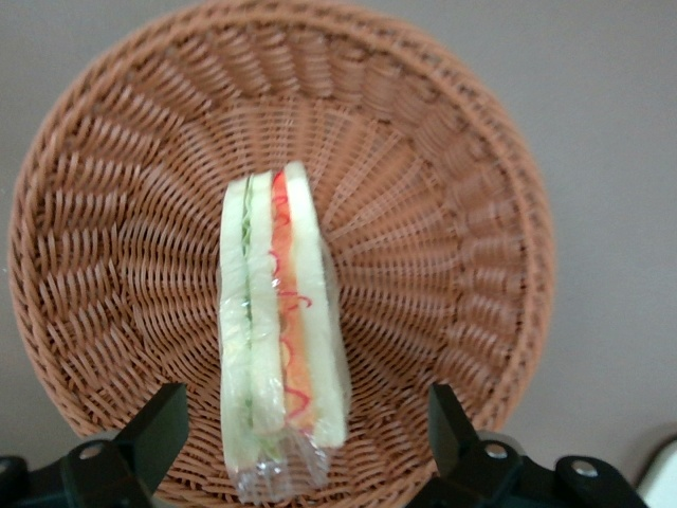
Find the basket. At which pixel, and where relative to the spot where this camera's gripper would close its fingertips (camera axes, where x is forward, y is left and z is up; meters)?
(444, 180), offset (0.083, -0.074, 0.100)

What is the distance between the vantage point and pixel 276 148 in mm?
245

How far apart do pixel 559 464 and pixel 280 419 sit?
0.316 ft

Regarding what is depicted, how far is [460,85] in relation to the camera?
0.20m

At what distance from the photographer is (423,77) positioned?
0.20 m

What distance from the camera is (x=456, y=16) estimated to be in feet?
0.82

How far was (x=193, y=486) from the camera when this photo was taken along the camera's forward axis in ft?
0.81

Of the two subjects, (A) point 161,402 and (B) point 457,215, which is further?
(B) point 457,215

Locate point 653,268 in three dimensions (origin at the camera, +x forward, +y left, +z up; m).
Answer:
(0.276, -0.211, -0.006)

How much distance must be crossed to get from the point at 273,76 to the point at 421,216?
120 mm

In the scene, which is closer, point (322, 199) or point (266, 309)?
point (266, 309)

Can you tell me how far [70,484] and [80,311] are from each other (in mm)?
181

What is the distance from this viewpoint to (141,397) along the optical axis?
0.856 ft

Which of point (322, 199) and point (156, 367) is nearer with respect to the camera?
point (322, 199)

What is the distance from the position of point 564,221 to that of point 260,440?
0.23 meters

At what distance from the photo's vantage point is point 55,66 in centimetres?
25.4

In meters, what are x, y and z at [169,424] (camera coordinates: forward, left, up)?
(0.133, 0.056, -0.054)

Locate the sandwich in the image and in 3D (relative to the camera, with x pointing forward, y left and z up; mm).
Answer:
[280,329], at (173, 25, -29)

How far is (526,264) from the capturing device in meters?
0.22
